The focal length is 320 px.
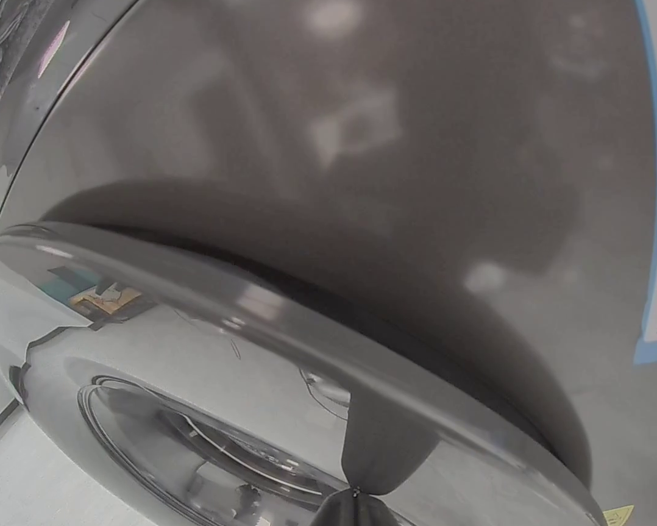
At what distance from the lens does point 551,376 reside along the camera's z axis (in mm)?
64

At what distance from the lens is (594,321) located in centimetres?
5.6

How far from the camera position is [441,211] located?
0.193 ft

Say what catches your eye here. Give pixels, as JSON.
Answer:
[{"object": "door", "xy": [506, 520]}]

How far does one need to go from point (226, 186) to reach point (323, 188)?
22 millimetres

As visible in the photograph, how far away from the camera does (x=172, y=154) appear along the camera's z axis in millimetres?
69

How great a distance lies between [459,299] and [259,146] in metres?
0.052

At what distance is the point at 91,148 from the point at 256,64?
54 millimetres

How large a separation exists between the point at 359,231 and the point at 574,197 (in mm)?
42

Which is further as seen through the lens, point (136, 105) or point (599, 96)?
point (136, 105)

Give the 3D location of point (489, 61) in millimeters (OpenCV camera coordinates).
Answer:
(26, -35, 46)

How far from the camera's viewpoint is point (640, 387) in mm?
56

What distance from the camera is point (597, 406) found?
0.204 feet

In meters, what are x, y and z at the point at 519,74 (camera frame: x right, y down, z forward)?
(0.031, -0.033, 0.045)

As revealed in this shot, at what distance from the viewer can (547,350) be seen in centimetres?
6.2

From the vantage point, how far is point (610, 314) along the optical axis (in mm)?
54

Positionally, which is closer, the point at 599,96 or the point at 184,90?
the point at 599,96
